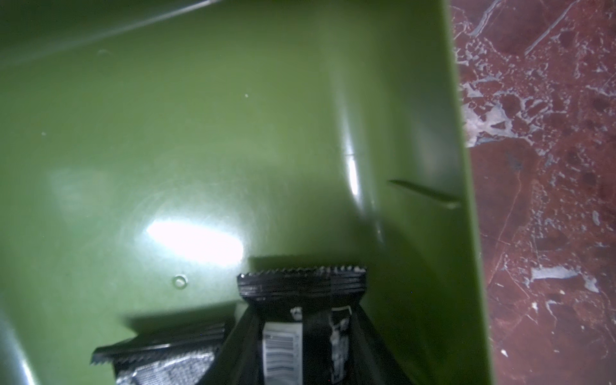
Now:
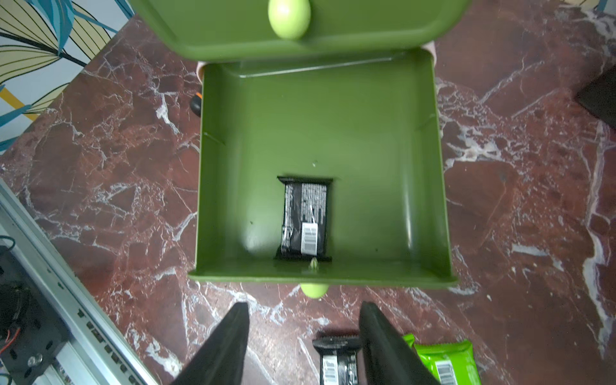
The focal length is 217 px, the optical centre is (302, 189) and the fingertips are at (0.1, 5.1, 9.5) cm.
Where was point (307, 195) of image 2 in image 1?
[173, 381]
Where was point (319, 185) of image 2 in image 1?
[195, 353]
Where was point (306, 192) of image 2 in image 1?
[169, 377]
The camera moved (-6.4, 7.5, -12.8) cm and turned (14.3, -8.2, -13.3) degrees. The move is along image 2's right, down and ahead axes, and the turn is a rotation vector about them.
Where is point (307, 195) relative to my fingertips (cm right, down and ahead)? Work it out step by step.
In image 1: (173, 381)
Lens distortion: small
Corrected for the turn = (173, 381) rotated by (-14.3, 8.2, 13.3) degrees = (131, 434)
Shift in y = 434 − 195 = 239 px
Pixels from centre = 434 − 189 = 245 px
Depth = (focal length × move down − pixels from centre × move ahead) ÷ shift = (217 × 7.5 − 245 × (-12.8)) ÷ 239 = (1627.5 − (-3136)) ÷ 239 = 4763.5 ÷ 239 = 19.9 cm
Right of the camera = (x − centre x) × depth ÷ focal length = (307 − 302) × 19.9 ÷ 217 = 0.5 cm
Down from the camera = (y − centre y) × depth ÷ focal length = (195 − 189) × 19.9 ÷ 217 = 0.6 cm
Offset = (right, down, depth) − fingertips = (0.5, 0.6, 19.9) − (0.1, 5.1, 9.5) = (0.4, -4.5, 10.4) cm
Between the fingers? no
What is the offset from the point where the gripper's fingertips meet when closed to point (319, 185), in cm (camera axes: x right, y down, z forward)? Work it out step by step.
In image 1: (195, 353)
Lens distortion: small
Corrected for the turn = (195, 353) rotated by (-14.3, 8.2, 13.3) degrees = (165, 406)
Shift in y = 406 − 185 = 221 px
Pixels from centre = 406 − 189 = 217 px
Depth = (focal length × move down − pixels from centre × move ahead) ÷ shift = (217 × 7.5 − 217 × (-12.8)) ÷ 221 = (1627.5 − (-2777.6)) ÷ 221 = 4405.1 ÷ 221 = 19.9 cm
Right of the camera = (x − centre x) × depth ÷ focal length = (319 − 302) × 19.9 ÷ 217 = 1.6 cm
Down from the camera = (y − centre y) × depth ÷ focal length = (185 − 189) × 19.9 ÷ 217 = -0.4 cm
Offset = (right, down, depth) − fingertips = (1.6, -0.4, 19.9) − (0.1, 5.1, 9.5) = (1.5, -5.5, 10.4) cm
Between the fingers? no
